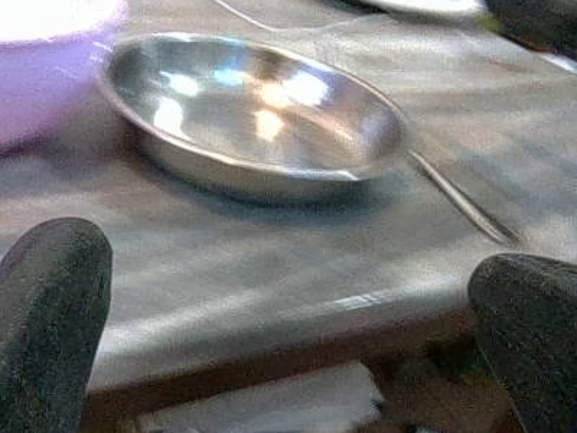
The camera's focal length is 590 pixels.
Comparing the spot at 225,273 with the spot at 215,121, the object at greater depth is the spot at 215,121.
The range from the camera to the spot at 344,42 is 49.8 cm.
The depth of the spot at 390,78 is 44.3 cm.
The spot at 361,41 sits 51.5 cm from the camera.
The spot at 287,274 sits 21.9 cm from the camera.
